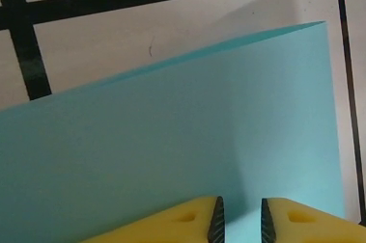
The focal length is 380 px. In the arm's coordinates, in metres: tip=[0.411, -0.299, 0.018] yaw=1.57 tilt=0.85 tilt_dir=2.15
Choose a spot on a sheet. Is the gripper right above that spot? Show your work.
Sheet: pixel (172, 132)
Going straight down, the gripper lands at: (231, 209)
Gap right in the image ≈ -0.018 m
Gap up in the image ≈ 0.022 m
Image right, in the arm's axes = (cos(yaw), sin(yaw)) = (cos(1.57), sin(1.57)) = (0.001, 1.000)
Image up, in the arm's axes = (-sin(yaw), cos(yaw)) = (-1.000, 0.001)
Move = gap right × image right + gap up × image up = -0.018 × (0.001, 1.000) + 0.022 × (-1.000, 0.001) = (-0.022, -0.018) m
Target = tip + move = (0.411, -0.299) + (-0.022, -0.018) = (0.389, -0.317) m
Distance to move = √((-0.022)² + (-0.018)²) = 0.028 m
Lined up (within 0.02 m)? 0.028 ≥ 0.02, so no
